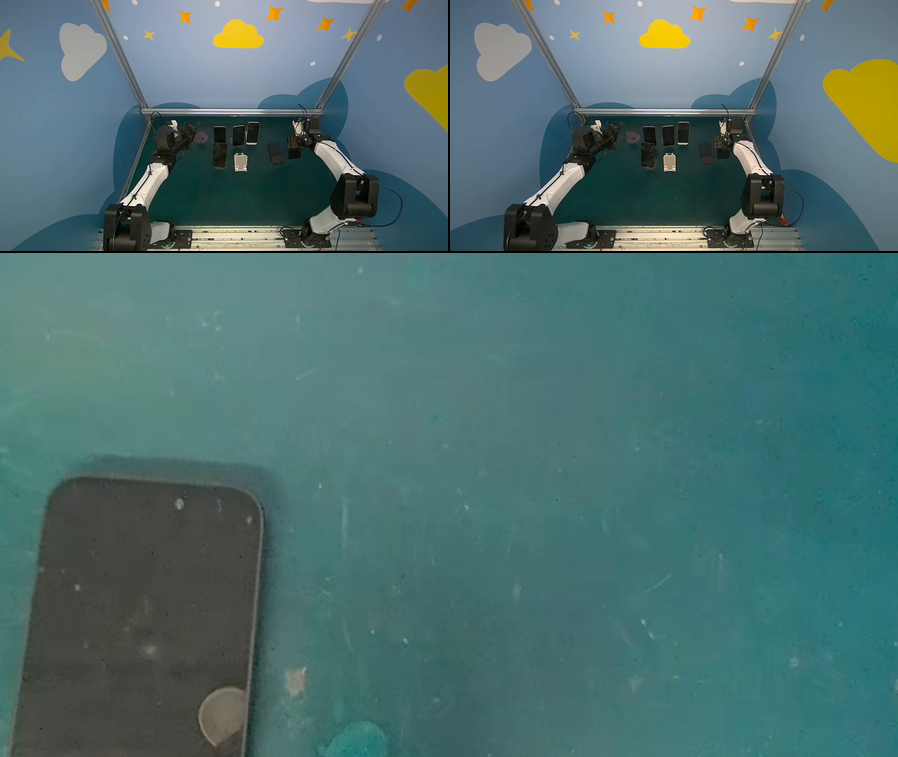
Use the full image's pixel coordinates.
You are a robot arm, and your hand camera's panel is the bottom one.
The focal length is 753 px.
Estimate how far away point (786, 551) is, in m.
0.27
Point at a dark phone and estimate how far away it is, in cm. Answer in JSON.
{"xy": [131, 737], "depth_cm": 22.9}
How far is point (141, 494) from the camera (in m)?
0.25
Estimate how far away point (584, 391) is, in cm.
27.9
